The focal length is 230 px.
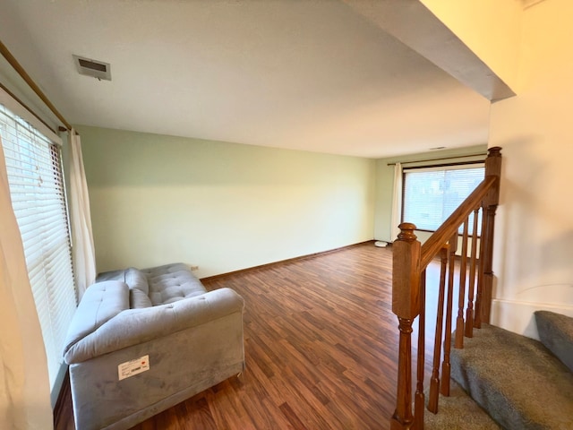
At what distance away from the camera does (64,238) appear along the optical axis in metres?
2.17

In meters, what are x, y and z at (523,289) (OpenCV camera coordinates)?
(1.41, 0.44, 1.34)

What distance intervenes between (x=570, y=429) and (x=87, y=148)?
422cm

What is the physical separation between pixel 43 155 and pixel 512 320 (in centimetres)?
353

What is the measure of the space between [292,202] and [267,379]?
3.17 metres

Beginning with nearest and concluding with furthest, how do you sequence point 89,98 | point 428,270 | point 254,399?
point 254,399
point 89,98
point 428,270

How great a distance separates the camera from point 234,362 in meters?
1.68

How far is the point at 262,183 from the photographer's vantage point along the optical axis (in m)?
4.07

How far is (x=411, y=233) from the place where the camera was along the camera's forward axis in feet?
2.72

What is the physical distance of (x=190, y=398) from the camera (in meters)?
1.60

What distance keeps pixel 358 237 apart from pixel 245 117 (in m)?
4.48

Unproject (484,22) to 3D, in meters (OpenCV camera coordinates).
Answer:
(0.84, -0.81, 0.95)

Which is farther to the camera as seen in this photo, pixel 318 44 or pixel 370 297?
pixel 370 297

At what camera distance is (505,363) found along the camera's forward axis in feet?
3.63

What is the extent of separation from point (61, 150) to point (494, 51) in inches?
142

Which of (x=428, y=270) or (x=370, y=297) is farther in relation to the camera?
(x=428, y=270)

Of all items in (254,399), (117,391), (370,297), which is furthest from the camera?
(370,297)

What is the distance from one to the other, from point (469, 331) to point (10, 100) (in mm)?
2876

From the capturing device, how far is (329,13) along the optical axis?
101 cm

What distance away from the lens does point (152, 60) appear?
1354 mm

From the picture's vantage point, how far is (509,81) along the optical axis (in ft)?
3.94

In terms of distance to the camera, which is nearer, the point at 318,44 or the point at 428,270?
the point at 318,44

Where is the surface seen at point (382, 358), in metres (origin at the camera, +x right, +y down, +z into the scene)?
(0.82, 1.22, 1.91)
